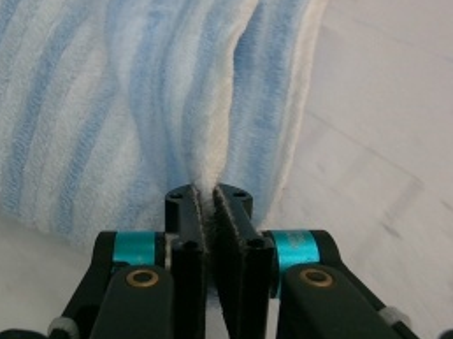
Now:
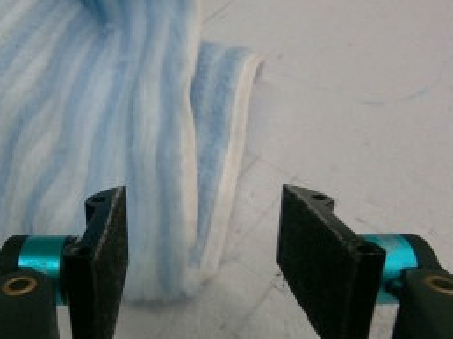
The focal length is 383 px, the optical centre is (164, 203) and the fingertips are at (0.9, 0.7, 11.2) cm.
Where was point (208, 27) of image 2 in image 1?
out of view
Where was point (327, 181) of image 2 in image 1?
[408, 156]
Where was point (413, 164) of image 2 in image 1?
out of view
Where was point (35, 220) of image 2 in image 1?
[78, 198]
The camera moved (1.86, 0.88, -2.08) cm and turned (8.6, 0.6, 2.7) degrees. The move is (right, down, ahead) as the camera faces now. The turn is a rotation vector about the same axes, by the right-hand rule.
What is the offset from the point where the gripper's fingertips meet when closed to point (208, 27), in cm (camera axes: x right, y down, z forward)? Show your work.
In image 1: out of view, so can't triangulate
Depth ≈ 24.1 cm
Right of the camera = (x - centre x) * depth / focal length = (208 - 164) * 24.1 / 383 = 2.8 cm
Down from the camera = (y - centre y) * depth / focal length = (27 - 203) * 24.1 / 383 = -11.1 cm
Offset = (right, down, depth) - fingertips = (2.8, -11.1, 24.1) - (0.9, 0.7, 11.2) = (1.9, -11.8, 12.9) cm
Between the fingers? no
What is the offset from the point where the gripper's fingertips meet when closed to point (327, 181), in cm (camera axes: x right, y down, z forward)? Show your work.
In image 1: (408, 156)
Lens distortion: small
With the camera's turn undone = (408, 156) rotated by (-8.6, -0.6, -2.7) degrees = (399, 203)
Parallax in x = 399 - 327 = 72 px
Pixels from centre = 399 - 164 = 235 px
Depth = (focal length * move right - pixels from centre * move ahead) / parallax = (383 * 1.86 - 235 * (-2.08)) / 72 = (712.38 - (-488.8)) / 72 = 1201.18 / 72 = 16.7 cm
Right of the camera = (x - centre x) * depth / focal length = (327 - 164) * 16.7 / 383 = 7.1 cm
Down from the camera = (y - centre y) * depth / focal length = (181 - 203) * 16.7 / 383 = -1.0 cm
Offset = (right, down, depth) - fingertips = (7.1, -1.0, 16.7) - (0.9, 0.7, 11.2) = (6.2, -1.7, 5.5) cm
Between the fingers? no
